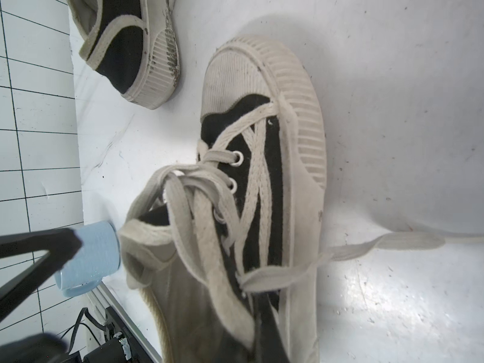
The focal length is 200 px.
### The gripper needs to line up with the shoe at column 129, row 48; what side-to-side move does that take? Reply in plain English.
The lateral shift required before the jaws line up with the shoe at column 129, row 48 is 11.7 centimeters to the left.

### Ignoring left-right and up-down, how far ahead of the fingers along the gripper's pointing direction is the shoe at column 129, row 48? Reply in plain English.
Depth-wise, along the approach, the shoe at column 129, row 48 lies in front of the fingers by 15.9 centimeters.

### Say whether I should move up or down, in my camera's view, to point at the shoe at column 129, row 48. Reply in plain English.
In the wrist camera frame, the gripper points at the shoe at column 129, row 48 by going up.

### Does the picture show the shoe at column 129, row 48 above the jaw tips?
Yes.

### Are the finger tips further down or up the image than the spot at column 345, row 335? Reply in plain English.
In the image, the finger tips appear further up.

